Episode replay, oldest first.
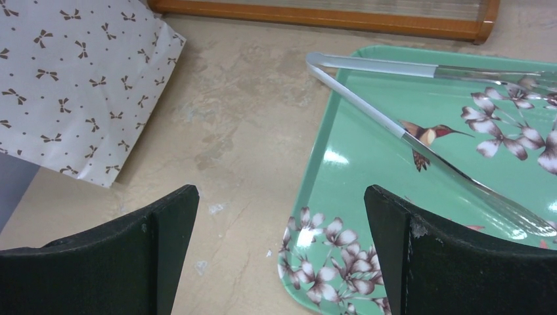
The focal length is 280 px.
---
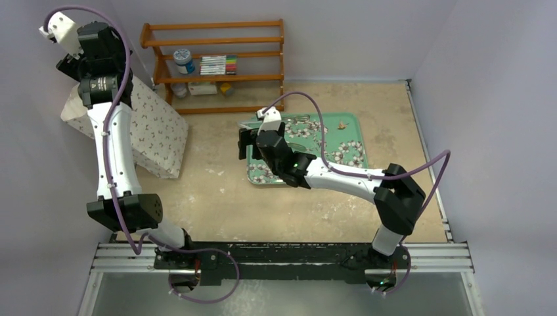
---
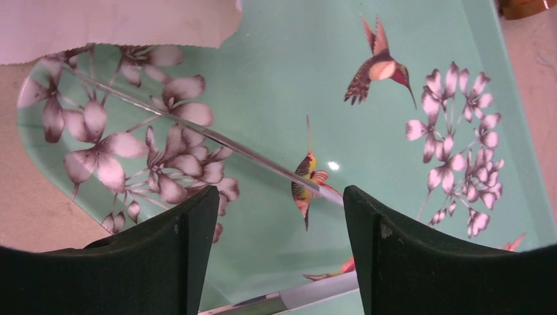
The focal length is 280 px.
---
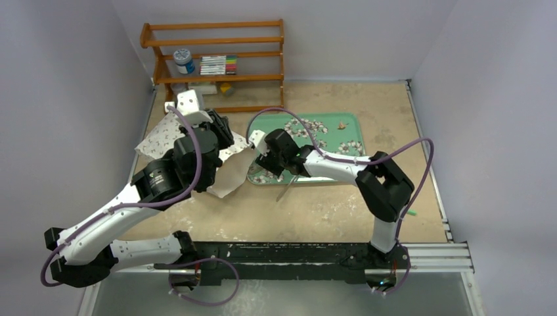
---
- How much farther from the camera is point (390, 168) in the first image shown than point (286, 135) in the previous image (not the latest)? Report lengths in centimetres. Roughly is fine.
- 12 cm.
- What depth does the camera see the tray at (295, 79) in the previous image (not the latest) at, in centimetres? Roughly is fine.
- Approx. 19 cm.
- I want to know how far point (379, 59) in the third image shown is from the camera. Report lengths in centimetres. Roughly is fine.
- Approx. 21 cm.
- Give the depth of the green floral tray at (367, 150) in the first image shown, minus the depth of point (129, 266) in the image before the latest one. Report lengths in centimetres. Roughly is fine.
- 26 cm.
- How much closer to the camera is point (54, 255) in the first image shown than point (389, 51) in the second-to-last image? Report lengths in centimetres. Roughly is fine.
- 15 cm.
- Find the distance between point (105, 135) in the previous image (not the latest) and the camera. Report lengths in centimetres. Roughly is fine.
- Approx. 16 cm.
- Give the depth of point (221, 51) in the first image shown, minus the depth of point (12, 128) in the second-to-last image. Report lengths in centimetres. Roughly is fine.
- 28 cm.
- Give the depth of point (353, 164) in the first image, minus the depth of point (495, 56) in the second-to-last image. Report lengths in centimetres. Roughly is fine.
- 8 cm.
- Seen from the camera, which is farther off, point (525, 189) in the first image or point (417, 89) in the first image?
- Point (417, 89) in the first image.
